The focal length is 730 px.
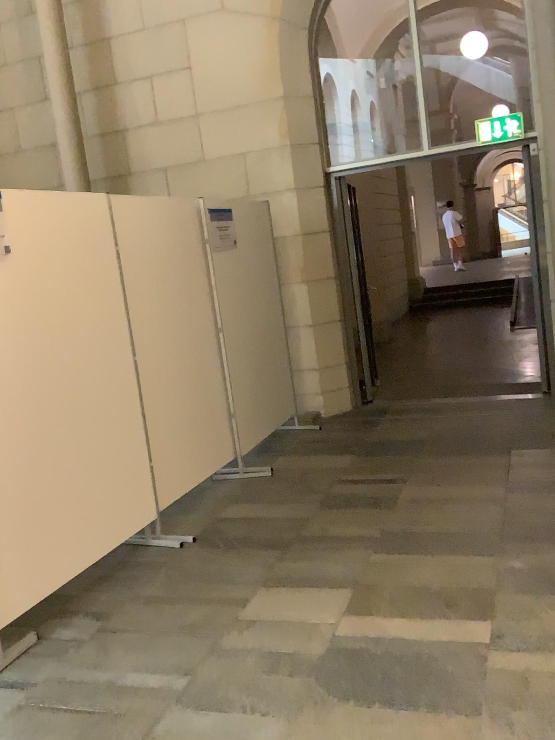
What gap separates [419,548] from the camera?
357cm

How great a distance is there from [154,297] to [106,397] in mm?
755

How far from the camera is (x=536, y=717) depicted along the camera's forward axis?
7.43 feet

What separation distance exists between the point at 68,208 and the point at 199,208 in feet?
4.29

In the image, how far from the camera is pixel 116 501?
12.6ft

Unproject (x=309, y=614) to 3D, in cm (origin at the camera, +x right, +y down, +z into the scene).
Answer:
(13, 102, 308)

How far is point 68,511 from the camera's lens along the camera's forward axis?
11.4 ft

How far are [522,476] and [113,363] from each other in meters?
2.46

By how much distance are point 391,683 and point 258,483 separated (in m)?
2.44

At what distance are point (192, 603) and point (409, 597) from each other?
964 mm

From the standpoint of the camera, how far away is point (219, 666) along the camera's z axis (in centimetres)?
279

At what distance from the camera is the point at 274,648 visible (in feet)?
9.38

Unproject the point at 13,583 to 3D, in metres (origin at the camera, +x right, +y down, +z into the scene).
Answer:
(-1.11, 0.90, 3.15)

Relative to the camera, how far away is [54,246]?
346 centimetres

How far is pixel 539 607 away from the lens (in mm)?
2892

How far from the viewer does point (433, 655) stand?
266 cm

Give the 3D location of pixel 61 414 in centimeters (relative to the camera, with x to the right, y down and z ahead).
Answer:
(-100, 21, 344)

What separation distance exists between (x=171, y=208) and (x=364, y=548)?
2.32 metres
